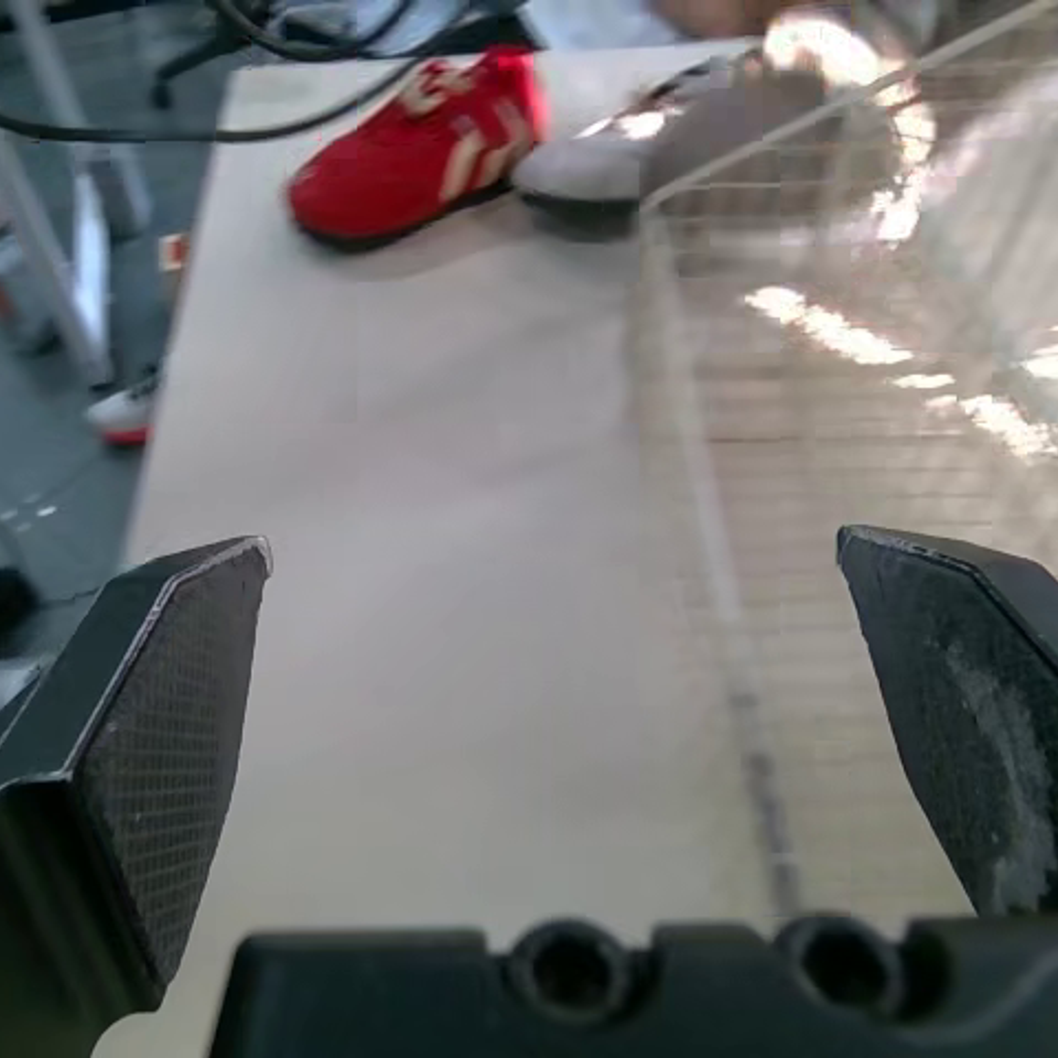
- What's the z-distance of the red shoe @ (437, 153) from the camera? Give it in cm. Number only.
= 45.7
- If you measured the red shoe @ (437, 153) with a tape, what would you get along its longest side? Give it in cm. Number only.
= 15.3
